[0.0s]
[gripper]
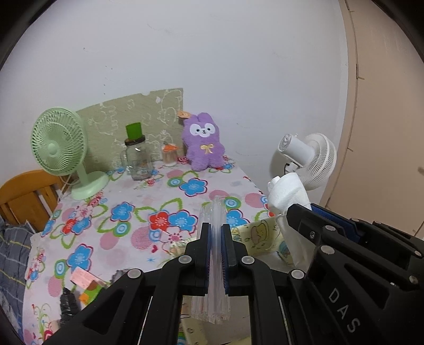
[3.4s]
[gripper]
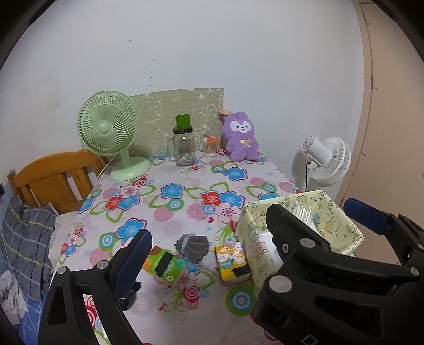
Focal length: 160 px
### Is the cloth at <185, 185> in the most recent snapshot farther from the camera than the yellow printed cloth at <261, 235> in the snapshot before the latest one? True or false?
True

